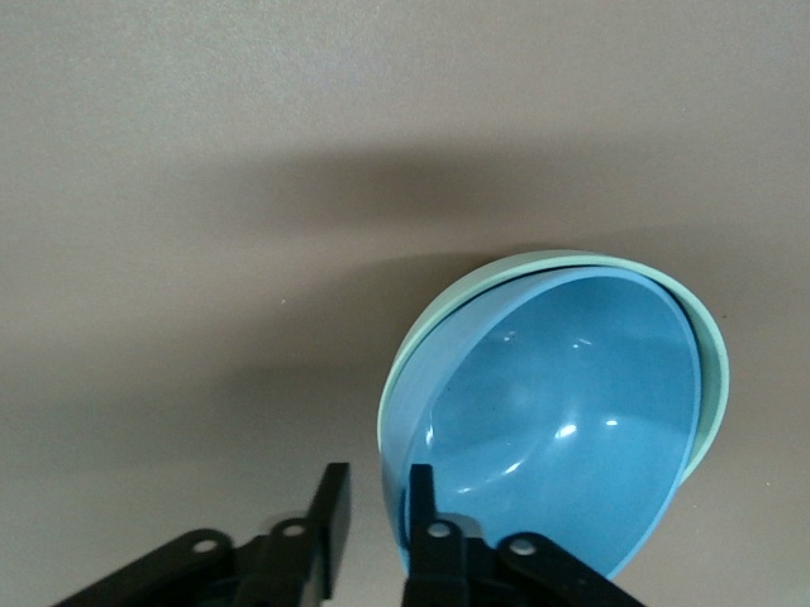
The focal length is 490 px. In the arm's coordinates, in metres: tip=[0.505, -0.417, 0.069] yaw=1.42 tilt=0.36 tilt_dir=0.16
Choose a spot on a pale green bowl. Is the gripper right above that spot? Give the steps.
Pale green bowl: at (508, 268)
Spot straight below the gripper: (367, 373)
Gap right in the image ≈ 0.058 m
Gap up in the image ≈ 0.057 m
Image right, in the arm's axes = (cos(yaw), sin(yaw)) = (cos(1.42), sin(1.42)) = (0.150, 0.989)
Image up, in the arm's axes = (-sin(yaw), cos(yaw)) = (-0.989, 0.150)
Move = gap right × image right + gap up × image up = 0.058 × (0.150, 0.989) + 0.057 × (-0.989, 0.150) = (-0.048, 0.066) m
Target = tip + move = (0.505, -0.417) + (-0.048, 0.066) = (0.457, -0.351) m
Length of the move = √((-0.048)² + 0.066²) = 0.082 m
Lined up (within 0.02 m)? 0.082 ≥ 0.02, so no
